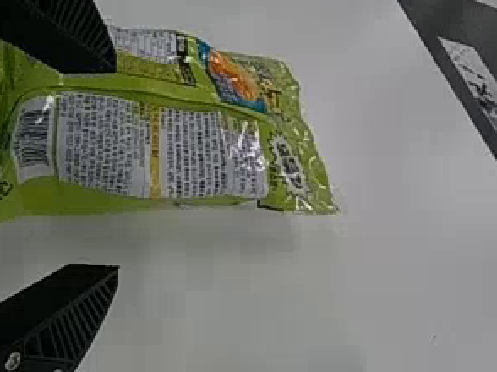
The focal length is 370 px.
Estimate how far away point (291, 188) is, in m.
0.262
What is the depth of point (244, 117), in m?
0.264
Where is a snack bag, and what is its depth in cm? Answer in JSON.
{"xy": [180, 131], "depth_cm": 23.7}
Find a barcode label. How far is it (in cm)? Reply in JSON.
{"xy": [31, 142], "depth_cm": 19.2}
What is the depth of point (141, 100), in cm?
22.8
